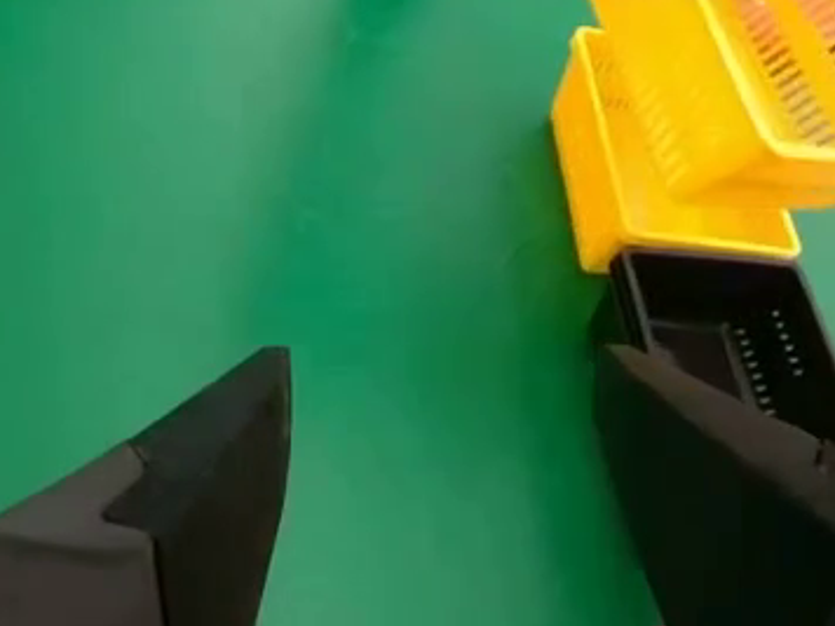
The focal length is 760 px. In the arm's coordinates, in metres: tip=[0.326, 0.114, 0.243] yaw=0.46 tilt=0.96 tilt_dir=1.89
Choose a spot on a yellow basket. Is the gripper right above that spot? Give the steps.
Yellow basket: pixel (791, 113)
Where the gripper would land: (281, 609)
Error right in the image ≈ 0.206 m
Error up in the image ≈ 0.194 m
Image right, in the arm's axes = (cos(yaw), sin(yaw)) = (cos(0.46), sin(0.46)) = (0.896, 0.444)
Image up, in the arm's axes = (-sin(yaw), cos(yaw)) = (-0.444, 0.896)
Move = error right × image right + error up × image up = 0.206 × (0.896, 0.444) + 0.194 × (-0.444, 0.896) = (0.098, 0.265) m
Target = tip + move = (0.326, 0.114) + (0.098, 0.265) = (0.424, 0.379) m
Distance to move = √(0.098² + 0.265²) = 0.283 m
Lined up (within 0.02 m)? 0.283 ≥ 0.02, so no
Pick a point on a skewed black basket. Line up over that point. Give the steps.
Skewed black basket: pixel (707, 310)
Where the gripper would land: (281, 609)
Error right in the image ≈ 0.228 m
Error up in the image ≈ 0.158 m
Image right, in the arm's axes = (cos(yaw), sin(yaw)) = (cos(0.46), sin(0.46)) = (0.896, 0.444)
Image up, in the arm's axes = (-sin(yaw), cos(yaw)) = (-0.444, 0.896)
Move = error right × image right + error up × image up = 0.228 × (0.896, 0.444) + 0.158 × (-0.444, 0.896) = (0.134, 0.243) m
Target = tip + move = (0.326, 0.114) + (0.134, 0.243) = (0.460, 0.357) m
Distance to move = √(0.134² + 0.243²) = 0.277 m
Already lined up (within 0.02 m)? 0.277 ≥ 0.02, so no
